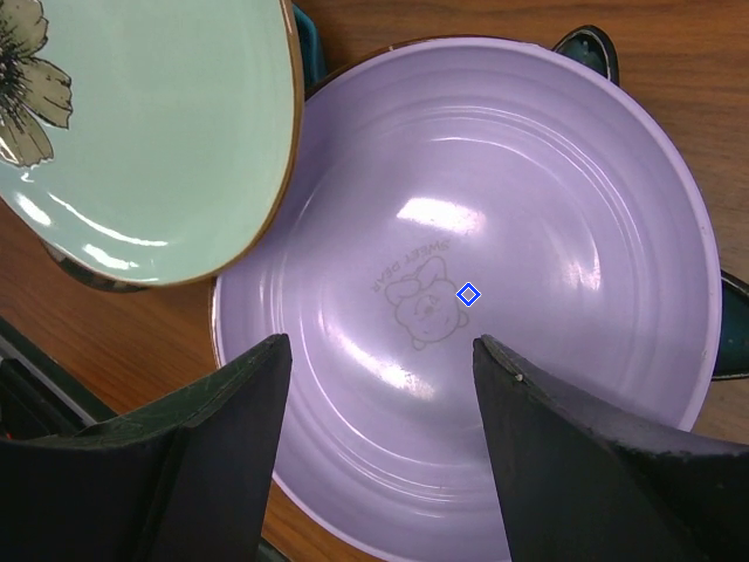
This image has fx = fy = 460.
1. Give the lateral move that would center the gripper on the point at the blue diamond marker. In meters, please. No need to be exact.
right by 0.04 metres
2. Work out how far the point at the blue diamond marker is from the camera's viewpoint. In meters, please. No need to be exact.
0.19 metres
